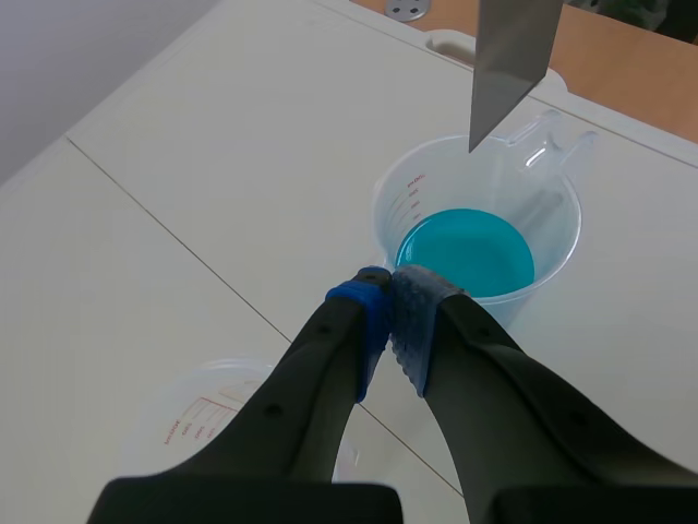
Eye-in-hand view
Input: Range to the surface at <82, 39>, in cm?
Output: 42.3 cm
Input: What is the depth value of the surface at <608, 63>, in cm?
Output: 60.4 cm
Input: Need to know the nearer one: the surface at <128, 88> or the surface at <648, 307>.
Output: the surface at <648, 307>
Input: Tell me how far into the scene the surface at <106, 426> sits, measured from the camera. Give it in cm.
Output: 27.2 cm
